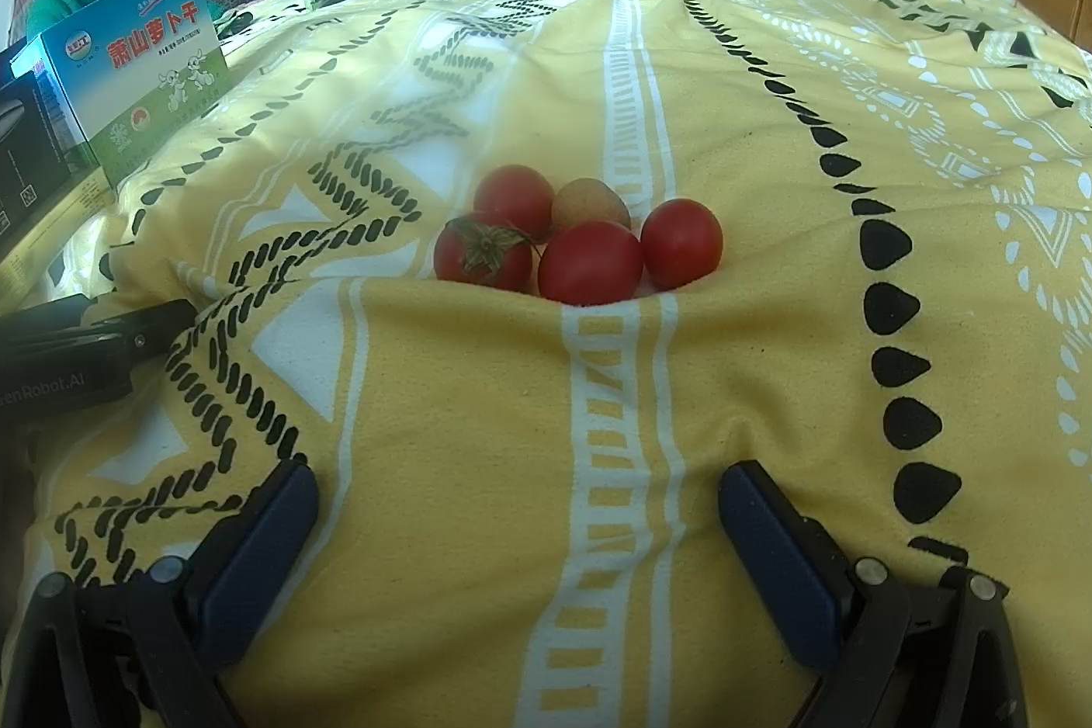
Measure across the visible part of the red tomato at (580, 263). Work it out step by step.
Actual span ≈ 2.6 cm
Opposite edges: (540, 263), (642, 263)
Apparent span = 642 − 540 = 102 px
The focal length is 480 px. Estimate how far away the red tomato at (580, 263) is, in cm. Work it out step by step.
Distance from the camera = focal length × actual span ÷ apparent span = 480 × 2.6 ÷ 102 = 12.2 cm
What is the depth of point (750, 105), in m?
0.184
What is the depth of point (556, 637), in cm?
7.0
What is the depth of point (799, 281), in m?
0.110
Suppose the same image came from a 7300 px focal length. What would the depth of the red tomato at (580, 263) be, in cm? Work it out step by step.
Distance from the camera = focal length × actual span ÷ apparent span = 7300 × 2.6 ÷ 102 = 186.1 cm
